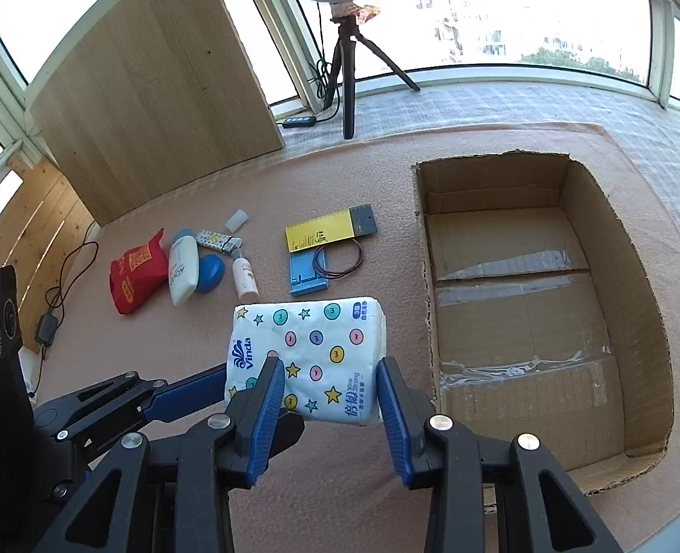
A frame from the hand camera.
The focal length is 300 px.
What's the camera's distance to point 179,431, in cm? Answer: Roughly 22.9 centimetres.
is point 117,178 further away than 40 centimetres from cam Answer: Yes.
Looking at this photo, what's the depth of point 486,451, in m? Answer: Roughly 0.067 metres.
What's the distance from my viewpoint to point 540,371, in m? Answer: Roughly 0.175 metres.
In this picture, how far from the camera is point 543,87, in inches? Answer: Roughly 15.5 inches.
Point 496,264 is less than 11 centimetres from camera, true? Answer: No.
